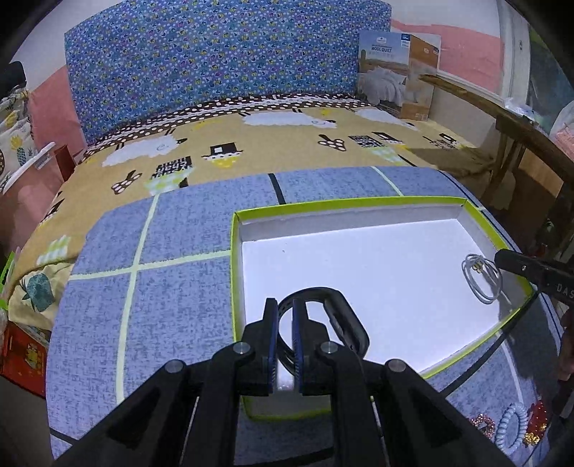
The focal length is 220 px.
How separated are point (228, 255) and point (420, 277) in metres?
0.171

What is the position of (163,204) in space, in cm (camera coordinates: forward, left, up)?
(24.2, 15.0, 5.3)

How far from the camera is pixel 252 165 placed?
0.450 metres

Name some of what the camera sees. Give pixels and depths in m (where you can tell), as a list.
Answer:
- black band bracelet (344,313)
- pale blue coil bracelet (513,428)
- blue headboard (222,65): 0.818 m

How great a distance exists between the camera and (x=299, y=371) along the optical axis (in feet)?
0.220

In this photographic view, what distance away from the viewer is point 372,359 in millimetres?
123

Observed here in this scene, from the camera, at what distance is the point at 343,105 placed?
0.988m

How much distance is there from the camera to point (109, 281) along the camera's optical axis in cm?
16.2

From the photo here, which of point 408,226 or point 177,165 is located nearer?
point 408,226

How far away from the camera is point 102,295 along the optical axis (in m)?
0.151

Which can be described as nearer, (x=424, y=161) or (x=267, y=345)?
(x=267, y=345)

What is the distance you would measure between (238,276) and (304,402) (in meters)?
0.095

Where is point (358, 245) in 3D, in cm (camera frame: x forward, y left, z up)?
(19.3, -6.7, 0.2)

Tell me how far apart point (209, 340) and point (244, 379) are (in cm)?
8.6

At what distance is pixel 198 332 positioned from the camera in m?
0.139

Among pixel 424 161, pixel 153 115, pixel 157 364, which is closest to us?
pixel 157 364

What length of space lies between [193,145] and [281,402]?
2.139 feet

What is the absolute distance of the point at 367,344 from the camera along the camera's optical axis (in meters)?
0.115
